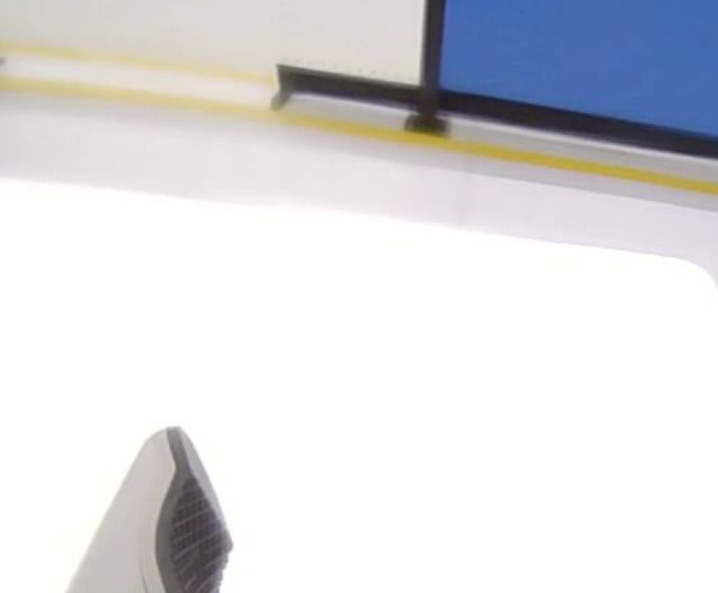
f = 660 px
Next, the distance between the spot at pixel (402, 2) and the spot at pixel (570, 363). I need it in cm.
Around 185.1 cm.
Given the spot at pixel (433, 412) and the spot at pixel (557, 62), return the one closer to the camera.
The spot at pixel (433, 412).
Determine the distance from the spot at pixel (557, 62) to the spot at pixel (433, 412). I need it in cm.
Around 187.2 cm.
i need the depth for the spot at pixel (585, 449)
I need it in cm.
Around 35.4 cm.
